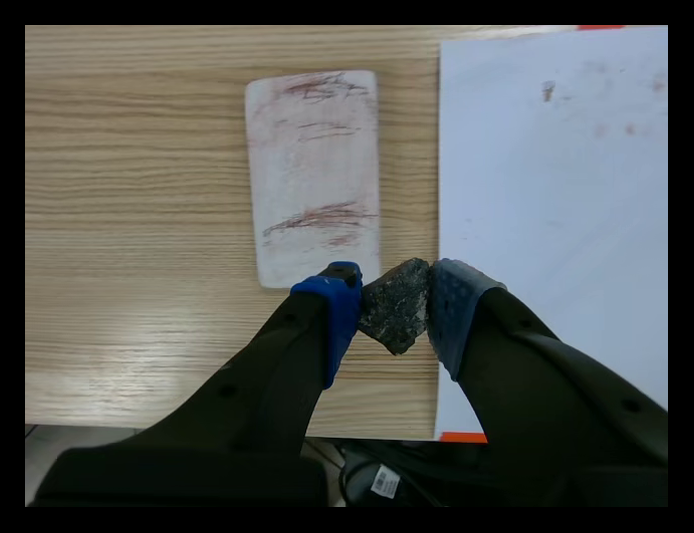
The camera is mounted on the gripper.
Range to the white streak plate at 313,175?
Roughly 185 millimetres from the viewpoint.
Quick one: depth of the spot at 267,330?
That's 95 millimetres.
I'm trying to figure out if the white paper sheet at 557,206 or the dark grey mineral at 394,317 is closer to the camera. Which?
The nearer one is the dark grey mineral.
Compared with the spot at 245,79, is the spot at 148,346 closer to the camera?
No.
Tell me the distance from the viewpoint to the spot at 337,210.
The depth is 187 millimetres.
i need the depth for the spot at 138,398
Depth: 230 millimetres.
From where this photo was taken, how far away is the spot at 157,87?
Maybe 197 millimetres.
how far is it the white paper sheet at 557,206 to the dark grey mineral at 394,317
Roughly 117 millimetres in a straight line.
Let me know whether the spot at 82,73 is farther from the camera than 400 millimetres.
No.
